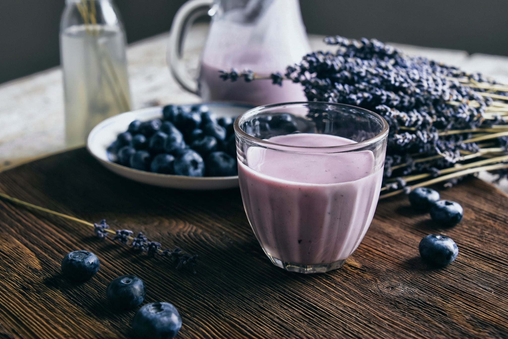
From the lens, the glass rim is about 32.8cm away.
By my estimate, the blueberry at (438,250) is 36.7cm from the camera.
From the viewpoint of this photo, the glass base is 36.3cm away.
The distance separating the glass rim at (341,147) and the blueberry at (438,250) is roughly 8.4cm.
Seen from the camera, the point at (260,277) lies at a depth of 36.2cm.
In this image, the depth of the glass of pink smoothie at (311,179) is roughly 33.9cm.
The range from the camera to the point at (301,238) is 35.0cm.
The camera's distance to the point at (453,289) comes out to 35.2cm.
